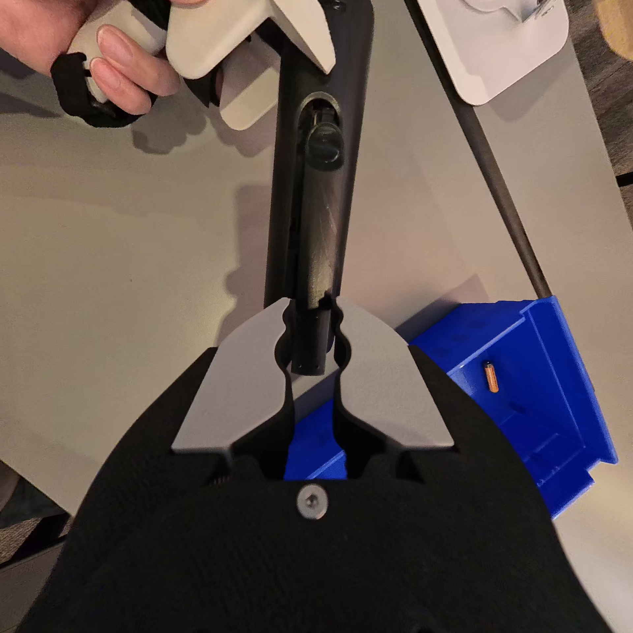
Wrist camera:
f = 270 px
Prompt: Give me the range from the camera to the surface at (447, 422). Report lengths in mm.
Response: 69

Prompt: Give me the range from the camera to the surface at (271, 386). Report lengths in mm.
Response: 80

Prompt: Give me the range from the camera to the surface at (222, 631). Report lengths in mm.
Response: 37

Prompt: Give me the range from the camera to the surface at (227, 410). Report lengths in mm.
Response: 72

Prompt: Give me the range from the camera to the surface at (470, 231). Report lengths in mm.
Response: 322

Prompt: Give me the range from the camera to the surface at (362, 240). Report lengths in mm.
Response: 295

